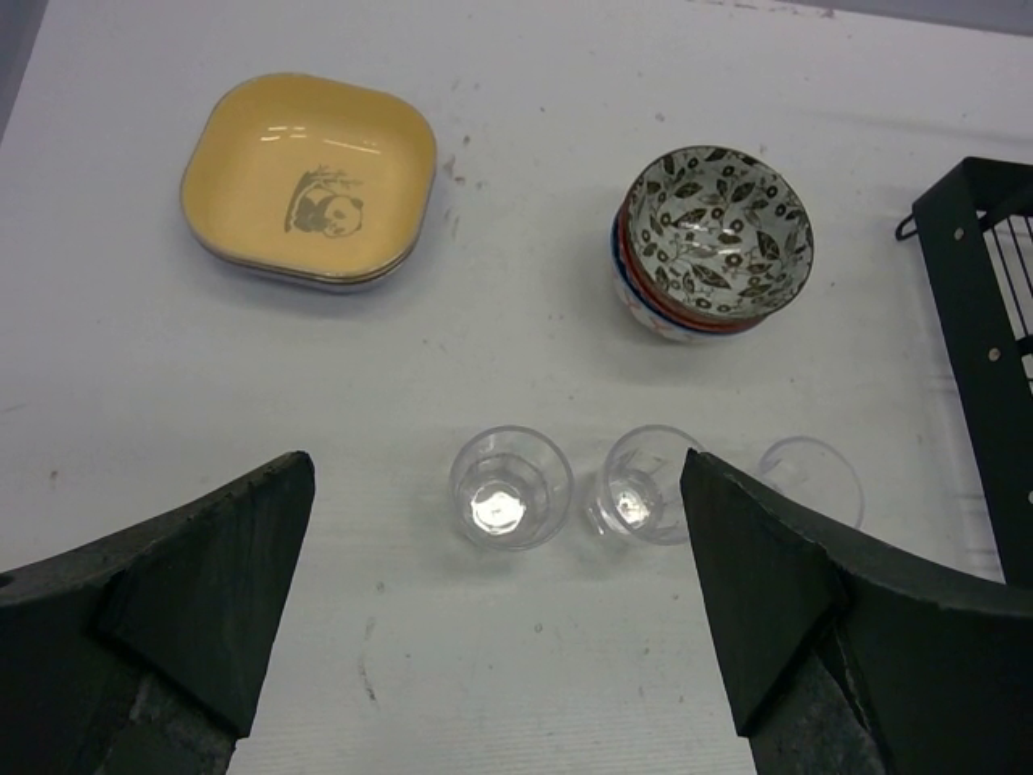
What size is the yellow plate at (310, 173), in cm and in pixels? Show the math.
Physical size ≈ 14.3 cm
Opposite edges: (194, 150), (425, 205)
Size in pixels = √((425 − 194)² + (205 − 150)²) = 237 px
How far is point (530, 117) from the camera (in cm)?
49.2
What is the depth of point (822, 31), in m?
0.586
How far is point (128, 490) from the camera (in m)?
0.351
